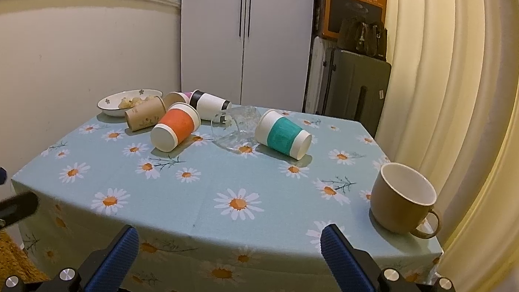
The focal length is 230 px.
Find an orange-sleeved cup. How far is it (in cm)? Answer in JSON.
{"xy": [180, 120], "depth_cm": 41.4}
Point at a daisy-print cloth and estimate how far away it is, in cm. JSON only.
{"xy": [229, 227], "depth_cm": 26.8}
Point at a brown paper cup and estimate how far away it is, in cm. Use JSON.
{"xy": [148, 114], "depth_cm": 48.0}
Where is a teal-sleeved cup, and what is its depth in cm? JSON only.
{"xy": [277, 132], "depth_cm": 39.7}
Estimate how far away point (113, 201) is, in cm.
29.3
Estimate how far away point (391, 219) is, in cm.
23.3
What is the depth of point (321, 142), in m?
0.478
